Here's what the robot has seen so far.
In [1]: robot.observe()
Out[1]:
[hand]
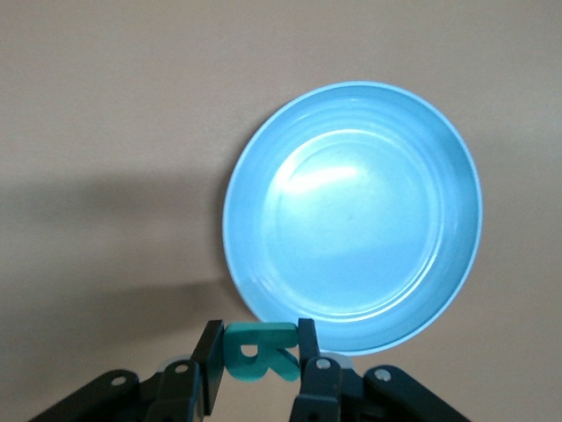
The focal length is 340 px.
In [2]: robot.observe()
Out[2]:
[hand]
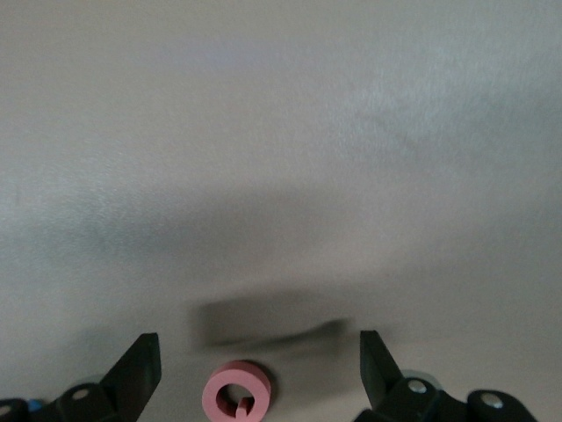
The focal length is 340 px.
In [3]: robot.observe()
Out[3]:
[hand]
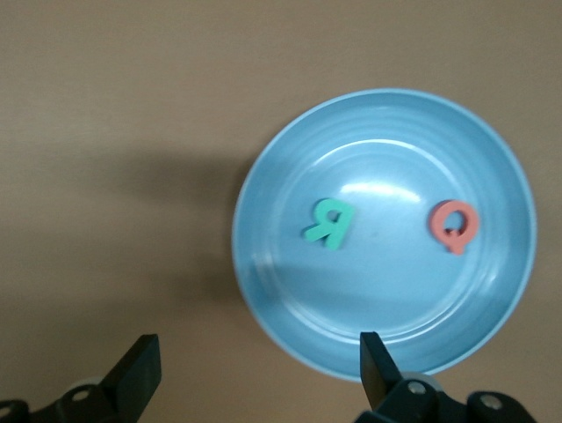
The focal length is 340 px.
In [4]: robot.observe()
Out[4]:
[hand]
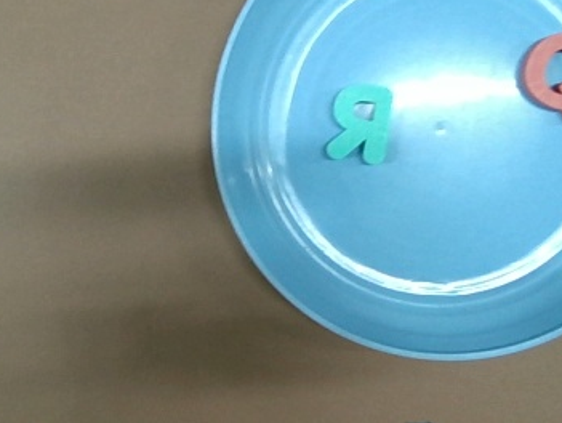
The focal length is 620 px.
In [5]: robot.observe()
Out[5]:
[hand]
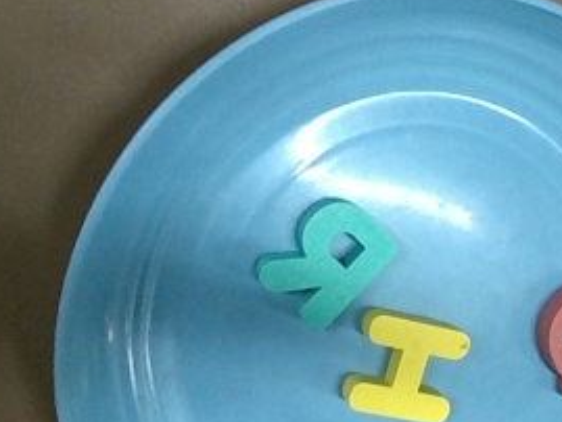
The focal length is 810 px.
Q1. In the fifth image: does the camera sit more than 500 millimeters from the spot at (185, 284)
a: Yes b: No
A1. b

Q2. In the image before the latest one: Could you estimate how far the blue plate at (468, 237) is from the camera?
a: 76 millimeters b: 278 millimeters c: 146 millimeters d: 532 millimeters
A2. b

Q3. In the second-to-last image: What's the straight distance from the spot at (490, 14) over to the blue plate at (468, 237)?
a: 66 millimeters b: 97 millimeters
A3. b

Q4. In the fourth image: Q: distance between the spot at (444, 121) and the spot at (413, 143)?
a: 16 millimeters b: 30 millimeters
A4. a

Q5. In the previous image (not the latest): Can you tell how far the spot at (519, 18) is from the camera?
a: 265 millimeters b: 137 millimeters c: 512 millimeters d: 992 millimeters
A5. a

